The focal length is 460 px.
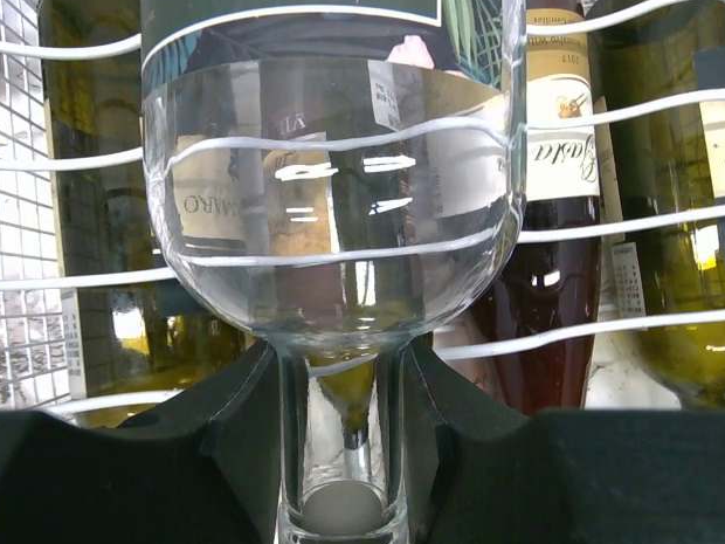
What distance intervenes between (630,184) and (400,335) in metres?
0.192

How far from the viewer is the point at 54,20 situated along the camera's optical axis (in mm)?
193

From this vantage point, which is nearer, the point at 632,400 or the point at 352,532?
the point at 352,532

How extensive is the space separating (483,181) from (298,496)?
0.289 feet

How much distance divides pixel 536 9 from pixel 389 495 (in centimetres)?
19.8

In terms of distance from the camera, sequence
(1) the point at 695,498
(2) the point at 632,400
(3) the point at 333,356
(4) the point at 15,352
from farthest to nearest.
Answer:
(2) the point at 632,400
(4) the point at 15,352
(3) the point at 333,356
(1) the point at 695,498

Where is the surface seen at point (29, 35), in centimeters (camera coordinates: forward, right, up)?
(21.8, -15.8, 11.2)

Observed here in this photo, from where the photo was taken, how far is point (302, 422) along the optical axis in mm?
112

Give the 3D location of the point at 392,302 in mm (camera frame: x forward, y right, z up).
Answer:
(93, 6, -6)

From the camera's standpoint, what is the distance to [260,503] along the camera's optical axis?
9.7cm

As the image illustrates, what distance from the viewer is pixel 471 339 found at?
23.0 cm

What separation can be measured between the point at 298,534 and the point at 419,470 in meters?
0.052

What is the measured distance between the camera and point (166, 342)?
18.4cm

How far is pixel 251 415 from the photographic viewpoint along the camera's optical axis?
3.52 inches

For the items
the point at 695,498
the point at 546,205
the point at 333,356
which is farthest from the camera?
the point at 546,205

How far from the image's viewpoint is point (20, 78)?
0.261 m

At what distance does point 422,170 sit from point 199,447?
2.30 inches

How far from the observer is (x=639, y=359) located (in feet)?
0.808

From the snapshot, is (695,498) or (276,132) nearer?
(695,498)

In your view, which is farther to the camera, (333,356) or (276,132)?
(333,356)

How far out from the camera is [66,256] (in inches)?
7.27

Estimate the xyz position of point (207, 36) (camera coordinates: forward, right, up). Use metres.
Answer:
(0.079, -0.027, 0.041)

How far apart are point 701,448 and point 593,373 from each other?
0.277 meters
